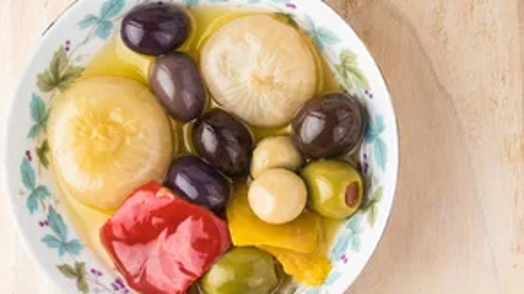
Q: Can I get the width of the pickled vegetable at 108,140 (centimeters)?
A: About 4.5 cm
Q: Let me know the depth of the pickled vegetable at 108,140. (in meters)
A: About 0.739 m
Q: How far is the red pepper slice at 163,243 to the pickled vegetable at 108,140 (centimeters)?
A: About 4.2 cm
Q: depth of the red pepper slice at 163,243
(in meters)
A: About 0.742 m
